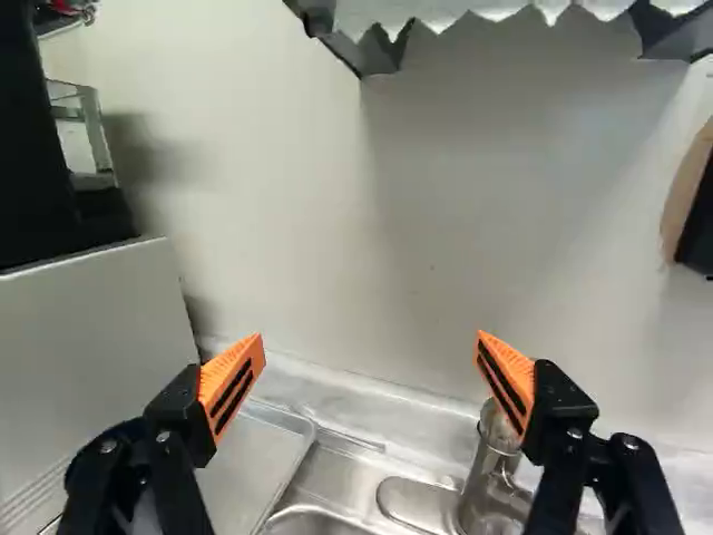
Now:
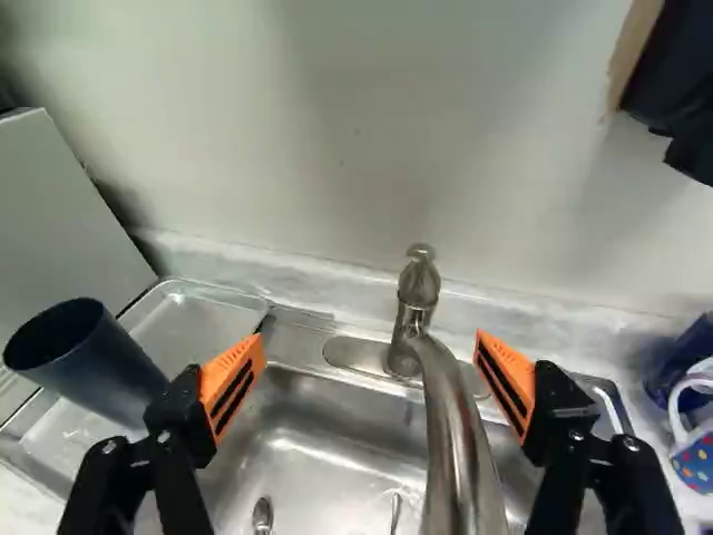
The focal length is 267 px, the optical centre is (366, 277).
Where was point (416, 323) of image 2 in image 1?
[502, 473]
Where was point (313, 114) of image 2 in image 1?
[391, 254]
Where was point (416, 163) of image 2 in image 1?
[483, 297]
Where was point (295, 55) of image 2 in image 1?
[383, 214]
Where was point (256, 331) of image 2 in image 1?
[301, 462]
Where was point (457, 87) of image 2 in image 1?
[522, 241]
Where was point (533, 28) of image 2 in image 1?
[586, 203]
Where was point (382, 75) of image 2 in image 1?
[455, 230]
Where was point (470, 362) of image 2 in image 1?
hidden
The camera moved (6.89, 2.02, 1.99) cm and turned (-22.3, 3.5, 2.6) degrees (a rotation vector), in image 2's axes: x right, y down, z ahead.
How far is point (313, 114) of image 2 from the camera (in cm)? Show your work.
In image 1: (391, 254)
Lens distortion: small
Without the rotation = (391, 254) rotated by (22.3, -3.5, -2.6) degrees = (373, 139)
Shift in x = 373 - 313 = 60 px
Pixels from centre = 373 - 366 = 7 px
Depth = (focal length · move right - pixels from centre · move ahead) / shift = (267 · 6.89 - 7 · 1.99) / 60 = (1839.63 - 13.93) / 60 = 1825.7 / 60 = 30.4 cm
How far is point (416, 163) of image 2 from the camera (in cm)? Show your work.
In image 1: (483, 297)
Lens distortion: small
Without the rotation = (483, 297) rotated by (22.3, -3.5, -2.6) degrees = (468, 186)
Shift in x = 468 - 416 = 52 px
Pixels from centre = 468 - 366 = 102 px
Depth = (focal length · move right - pixels from centre · move ahead) / shift = (267 · 6.89 - 102 · 1.99) / 52 = (1839.63 - 202.98) / 52 = 1636.65 / 52 = 31.5 cm
